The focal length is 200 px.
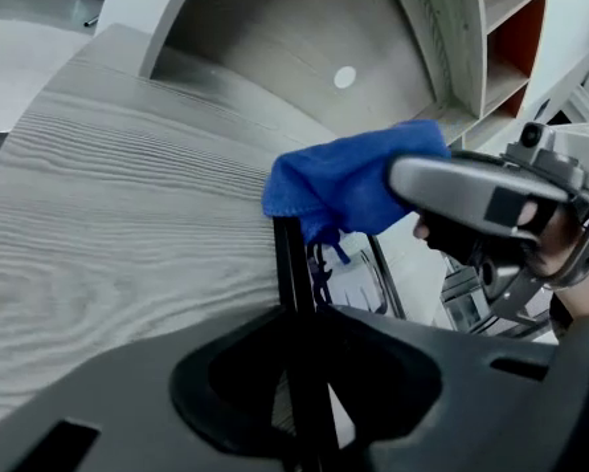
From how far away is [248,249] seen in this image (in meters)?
0.12

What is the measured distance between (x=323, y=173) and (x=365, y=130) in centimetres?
50.0

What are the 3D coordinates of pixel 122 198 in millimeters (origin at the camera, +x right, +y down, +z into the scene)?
(-88, -17, 83)

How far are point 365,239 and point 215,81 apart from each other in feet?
0.89

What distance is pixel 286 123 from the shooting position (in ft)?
0.90

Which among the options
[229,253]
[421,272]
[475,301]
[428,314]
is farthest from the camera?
[475,301]

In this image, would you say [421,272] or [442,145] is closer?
[442,145]

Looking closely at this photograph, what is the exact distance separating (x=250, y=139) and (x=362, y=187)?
0.14m

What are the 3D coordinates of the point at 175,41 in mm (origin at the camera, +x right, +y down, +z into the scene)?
(-165, -253, 171)

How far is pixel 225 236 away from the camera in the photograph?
118mm

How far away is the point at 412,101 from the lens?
0.42m

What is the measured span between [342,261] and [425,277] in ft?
1.00

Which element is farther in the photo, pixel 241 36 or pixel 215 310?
pixel 241 36

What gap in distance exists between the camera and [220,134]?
6.24 inches

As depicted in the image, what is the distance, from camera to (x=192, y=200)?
0.11m

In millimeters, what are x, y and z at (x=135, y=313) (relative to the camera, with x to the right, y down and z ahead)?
(-65, 34, 69)

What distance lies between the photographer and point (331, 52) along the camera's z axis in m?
0.27

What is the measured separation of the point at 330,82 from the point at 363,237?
324mm

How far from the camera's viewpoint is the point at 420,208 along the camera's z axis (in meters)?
0.10

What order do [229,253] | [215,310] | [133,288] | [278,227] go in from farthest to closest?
[278,227] > [229,253] > [215,310] > [133,288]

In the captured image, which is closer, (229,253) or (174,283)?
(174,283)

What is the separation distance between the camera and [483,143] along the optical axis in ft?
1.70

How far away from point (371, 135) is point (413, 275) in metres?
0.30
